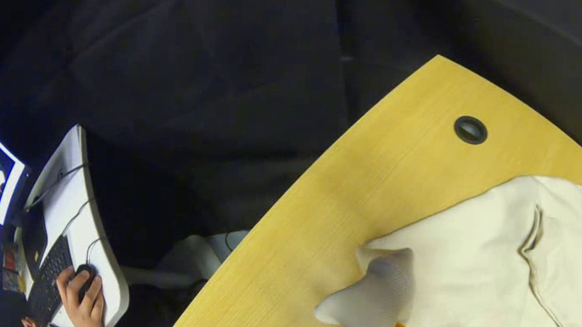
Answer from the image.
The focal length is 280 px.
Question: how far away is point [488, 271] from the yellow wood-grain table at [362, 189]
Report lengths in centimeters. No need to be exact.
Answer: around 19 centimeters

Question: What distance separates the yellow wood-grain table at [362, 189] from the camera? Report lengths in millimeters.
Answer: around 329 millimeters

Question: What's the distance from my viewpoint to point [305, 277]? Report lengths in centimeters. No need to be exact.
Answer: around 29 centimeters

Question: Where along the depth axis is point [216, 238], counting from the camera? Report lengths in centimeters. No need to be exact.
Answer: around 117 centimeters

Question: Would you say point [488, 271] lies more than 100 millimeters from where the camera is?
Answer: yep

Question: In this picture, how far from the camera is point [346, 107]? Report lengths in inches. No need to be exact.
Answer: around 33 inches

